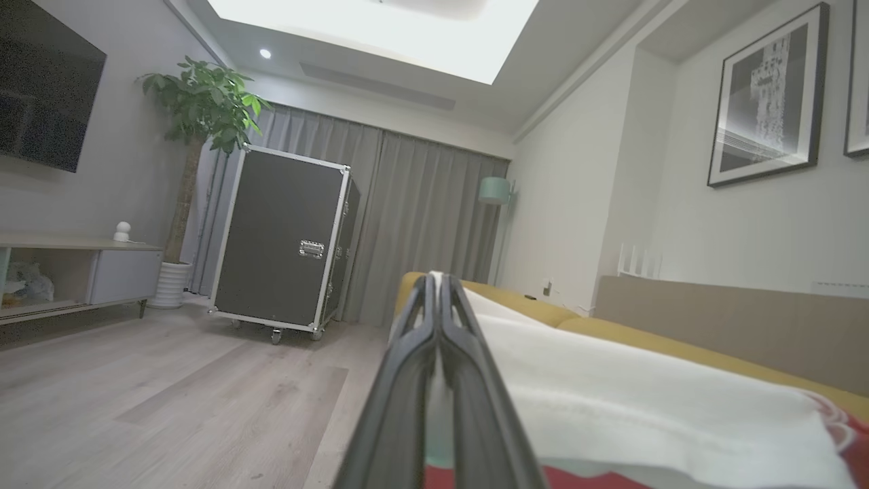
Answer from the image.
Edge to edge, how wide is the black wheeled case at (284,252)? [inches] About 28.4 in
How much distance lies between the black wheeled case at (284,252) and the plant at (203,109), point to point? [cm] About 129.8 cm
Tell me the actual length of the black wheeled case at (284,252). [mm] About 1164 mm
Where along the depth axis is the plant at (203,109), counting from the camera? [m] About 2.404 m
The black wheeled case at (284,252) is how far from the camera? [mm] About 2224 mm
